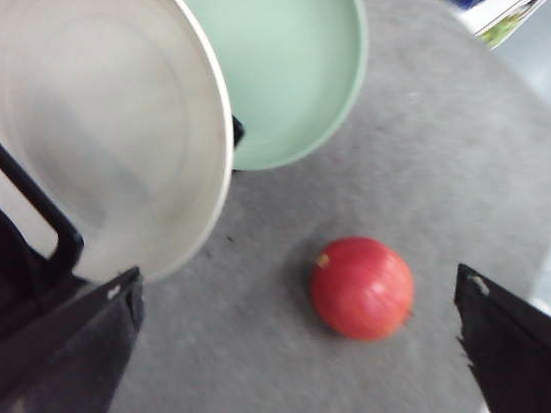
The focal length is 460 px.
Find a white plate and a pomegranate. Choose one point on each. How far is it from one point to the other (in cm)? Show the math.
White plate: pixel (84, 98), depth ≈ 31.9 cm
Pomegranate: pixel (360, 286), depth ≈ 34.3 cm
Difference across the image ≈ 23.6 cm
Depth difference = 34.3 - 31.9 = 2.4 cm
Straight-line distance = √(difference across the image² + depth difference²) = √(23.6² + 2.4²) = 23.7 cm
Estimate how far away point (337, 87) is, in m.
0.389
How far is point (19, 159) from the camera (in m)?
0.337
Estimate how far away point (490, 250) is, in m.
0.522
